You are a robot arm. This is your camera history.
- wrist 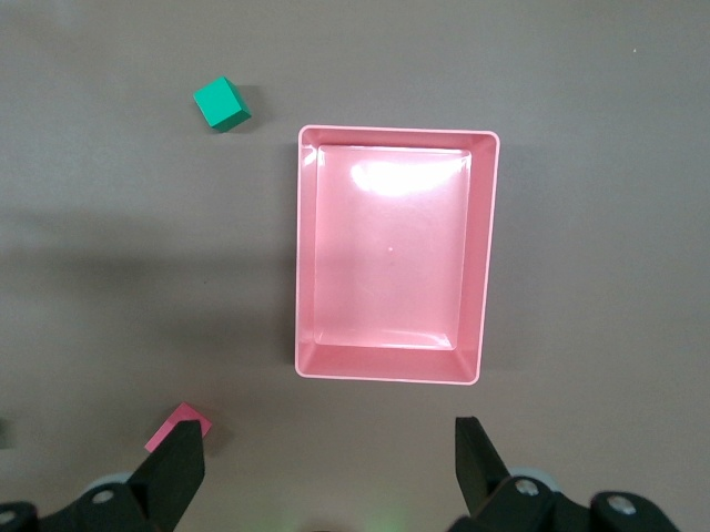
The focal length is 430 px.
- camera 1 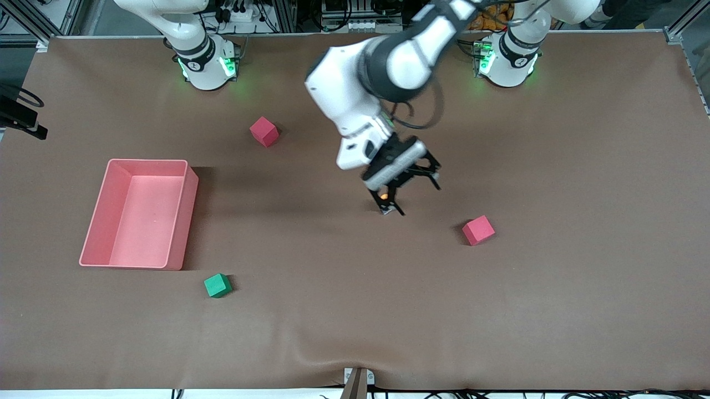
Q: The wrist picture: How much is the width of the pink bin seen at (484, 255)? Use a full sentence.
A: The pink bin seen at (484, 255) is roughly 24.7 centimeters across.
